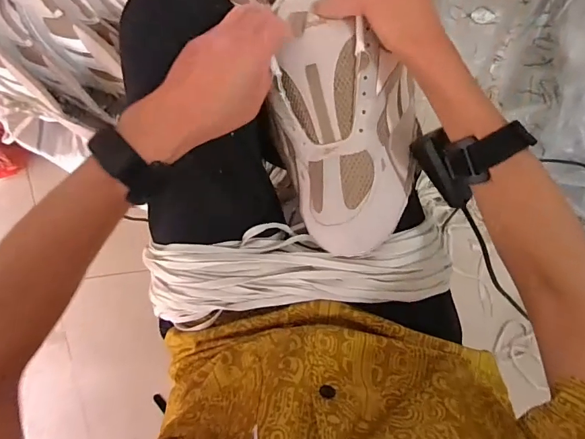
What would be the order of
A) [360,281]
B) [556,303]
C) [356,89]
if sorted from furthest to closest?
[360,281], [356,89], [556,303]

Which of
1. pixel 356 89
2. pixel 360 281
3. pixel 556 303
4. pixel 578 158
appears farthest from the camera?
pixel 578 158

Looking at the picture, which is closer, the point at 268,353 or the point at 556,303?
the point at 556,303

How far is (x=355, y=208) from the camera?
13.60 inches

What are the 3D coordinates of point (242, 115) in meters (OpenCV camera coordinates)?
(-0.037, -0.078, 0.306)

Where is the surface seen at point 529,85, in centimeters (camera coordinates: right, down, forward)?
(38.4, -21.6, 65.0)

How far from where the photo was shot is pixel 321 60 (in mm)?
342

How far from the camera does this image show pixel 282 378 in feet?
0.998

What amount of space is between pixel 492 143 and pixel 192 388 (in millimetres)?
330

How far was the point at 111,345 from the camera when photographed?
34.56 inches

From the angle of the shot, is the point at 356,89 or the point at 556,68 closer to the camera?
the point at 356,89

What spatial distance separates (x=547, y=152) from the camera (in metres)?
0.647

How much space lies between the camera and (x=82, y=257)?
27.3cm

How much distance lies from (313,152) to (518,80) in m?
0.483

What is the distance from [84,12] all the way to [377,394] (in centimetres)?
53.9

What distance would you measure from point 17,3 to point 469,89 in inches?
21.30

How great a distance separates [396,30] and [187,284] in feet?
0.932

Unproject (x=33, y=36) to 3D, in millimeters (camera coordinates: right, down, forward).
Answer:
(-318, -225, 506)

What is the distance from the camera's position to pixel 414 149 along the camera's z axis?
36.4 centimetres

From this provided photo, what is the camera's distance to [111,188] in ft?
0.865

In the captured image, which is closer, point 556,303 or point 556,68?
point 556,303

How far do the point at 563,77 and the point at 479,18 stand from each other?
0.527 ft

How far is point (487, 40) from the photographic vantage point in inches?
25.92
